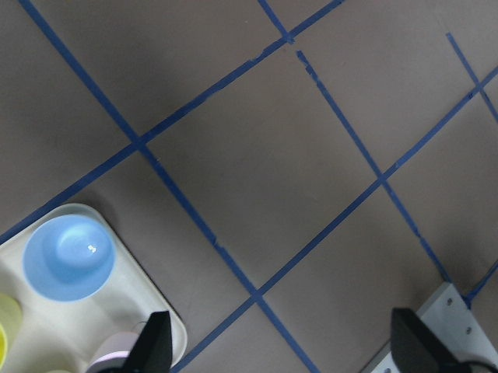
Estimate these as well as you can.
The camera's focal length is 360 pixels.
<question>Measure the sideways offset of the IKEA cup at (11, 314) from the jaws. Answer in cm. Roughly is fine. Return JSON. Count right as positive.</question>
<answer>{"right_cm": -24}</answer>
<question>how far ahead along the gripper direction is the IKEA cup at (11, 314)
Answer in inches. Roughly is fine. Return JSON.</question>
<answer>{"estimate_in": 7}</answer>
